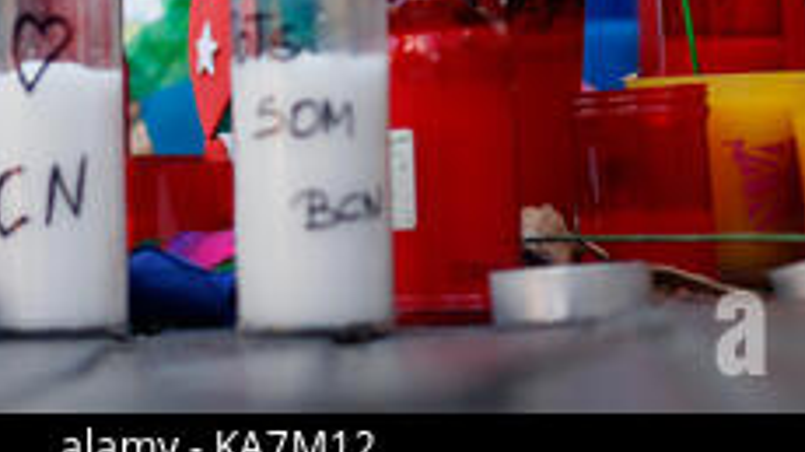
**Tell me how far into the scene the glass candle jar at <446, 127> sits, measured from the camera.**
Around 5.0 ft

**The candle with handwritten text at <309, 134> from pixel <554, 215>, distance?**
Around 0.7 ft

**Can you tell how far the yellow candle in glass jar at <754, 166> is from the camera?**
Around 5.4 ft

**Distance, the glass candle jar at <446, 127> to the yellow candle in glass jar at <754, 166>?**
Around 0.6 ft

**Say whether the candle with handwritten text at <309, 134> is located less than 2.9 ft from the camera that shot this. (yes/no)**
No

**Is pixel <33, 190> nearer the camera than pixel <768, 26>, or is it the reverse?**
Pixel <33, 190>

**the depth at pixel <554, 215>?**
Around 5.4 ft

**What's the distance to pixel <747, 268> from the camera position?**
Around 5.4 ft

